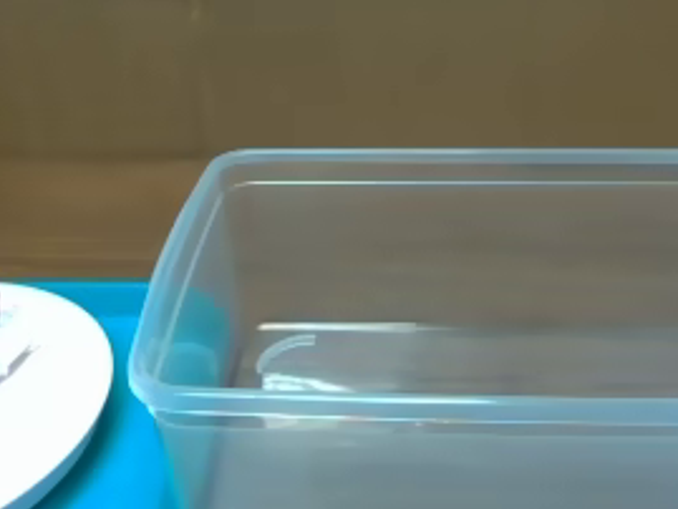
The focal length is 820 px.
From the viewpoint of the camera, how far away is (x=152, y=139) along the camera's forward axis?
636 mm

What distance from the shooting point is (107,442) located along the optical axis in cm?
36.4

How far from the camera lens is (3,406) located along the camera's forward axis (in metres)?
0.373

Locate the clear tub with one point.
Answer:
(588, 376)

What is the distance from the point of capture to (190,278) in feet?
1.058

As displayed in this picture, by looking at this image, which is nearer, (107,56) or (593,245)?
(593,245)

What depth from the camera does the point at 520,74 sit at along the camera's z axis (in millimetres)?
587

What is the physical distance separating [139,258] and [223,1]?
19.9 centimetres

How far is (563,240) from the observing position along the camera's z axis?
409 mm

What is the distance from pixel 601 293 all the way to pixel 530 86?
220 mm

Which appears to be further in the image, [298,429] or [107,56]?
[107,56]

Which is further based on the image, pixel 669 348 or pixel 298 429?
pixel 669 348

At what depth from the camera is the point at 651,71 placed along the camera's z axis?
57.9 centimetres

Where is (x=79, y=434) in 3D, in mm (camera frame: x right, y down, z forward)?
(-107, 74, 343)

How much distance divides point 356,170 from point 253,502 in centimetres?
17.8

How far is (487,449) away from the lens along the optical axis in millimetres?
249

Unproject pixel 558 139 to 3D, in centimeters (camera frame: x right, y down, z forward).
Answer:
(16.4, -8.7, 61.1)

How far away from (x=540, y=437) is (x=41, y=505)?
0.204 m
